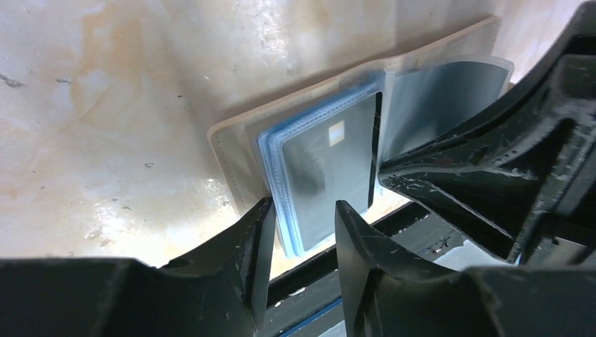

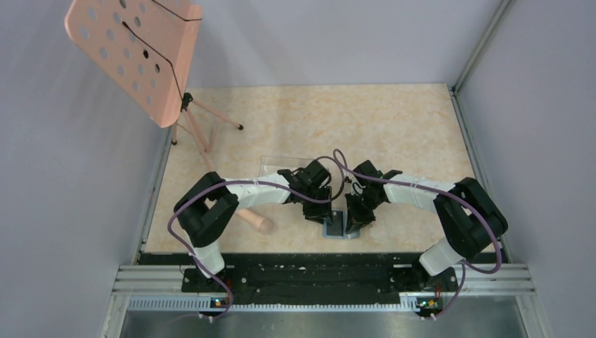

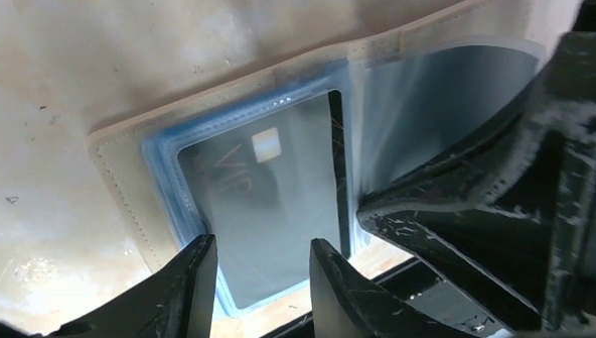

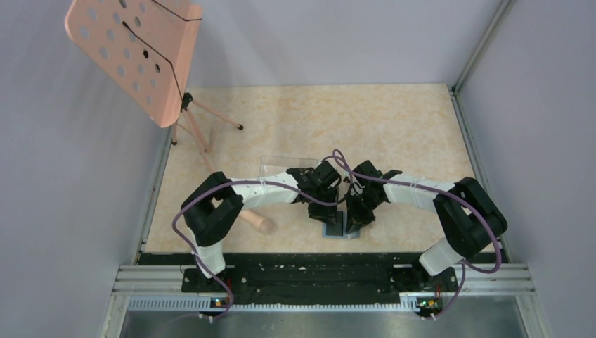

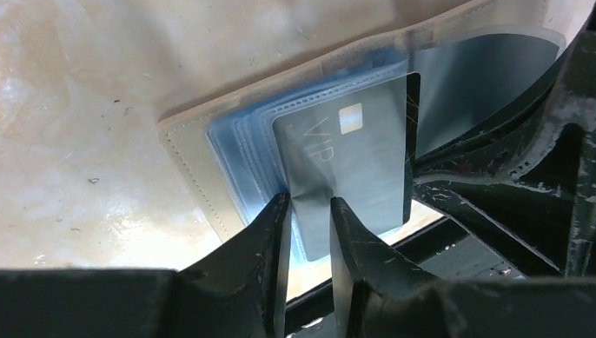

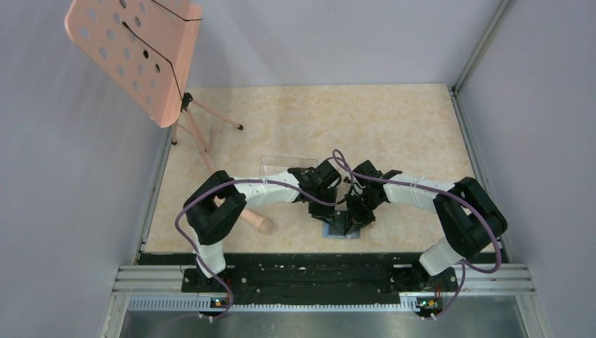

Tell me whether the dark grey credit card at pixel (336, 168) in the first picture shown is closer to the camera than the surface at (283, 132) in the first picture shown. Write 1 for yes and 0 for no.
0

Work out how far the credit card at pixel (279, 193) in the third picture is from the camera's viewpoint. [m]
0.155 meters.

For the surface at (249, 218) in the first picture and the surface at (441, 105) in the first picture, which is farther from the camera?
The surface at (441, 105) in the first picture.

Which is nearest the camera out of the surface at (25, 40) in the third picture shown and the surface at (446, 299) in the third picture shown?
The surface at (25, 40) in the third picture shown.

